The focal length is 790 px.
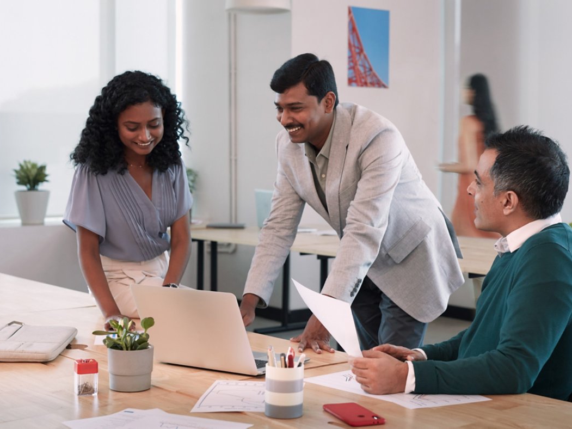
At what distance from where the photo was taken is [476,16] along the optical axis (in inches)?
233

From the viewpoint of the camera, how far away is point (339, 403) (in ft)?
5.01

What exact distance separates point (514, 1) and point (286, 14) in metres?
1.65

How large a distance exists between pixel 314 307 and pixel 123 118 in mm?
1156

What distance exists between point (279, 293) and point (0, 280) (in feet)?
9.68

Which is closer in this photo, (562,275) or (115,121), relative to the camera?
(562,275)

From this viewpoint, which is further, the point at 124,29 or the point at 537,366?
the point at 124,29

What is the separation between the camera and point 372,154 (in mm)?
2357

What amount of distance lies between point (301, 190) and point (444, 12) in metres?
4.21

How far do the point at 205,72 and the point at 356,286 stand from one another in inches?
182

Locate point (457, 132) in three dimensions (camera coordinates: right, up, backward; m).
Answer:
(1.33, 0.63, -6.11)

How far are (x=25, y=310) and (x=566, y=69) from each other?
410 cm

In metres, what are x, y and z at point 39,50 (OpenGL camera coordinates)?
(-1.88, 1.25, -6.13)

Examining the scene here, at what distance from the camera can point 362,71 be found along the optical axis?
234 inches

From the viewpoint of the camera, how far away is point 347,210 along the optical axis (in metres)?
2.47

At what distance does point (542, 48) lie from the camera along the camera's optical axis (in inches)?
218

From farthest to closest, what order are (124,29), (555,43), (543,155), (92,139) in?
(124,29)
(555,43)
(92,139)
(543,155)

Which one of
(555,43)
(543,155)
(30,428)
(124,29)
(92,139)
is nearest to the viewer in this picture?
(30,428)

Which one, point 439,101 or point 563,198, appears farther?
point 439,101

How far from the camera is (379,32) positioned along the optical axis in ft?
19.7

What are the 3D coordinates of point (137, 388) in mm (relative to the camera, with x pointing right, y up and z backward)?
(-309, -364, -1674)

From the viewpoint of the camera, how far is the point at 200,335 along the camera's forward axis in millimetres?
1839

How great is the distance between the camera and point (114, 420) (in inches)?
57.6
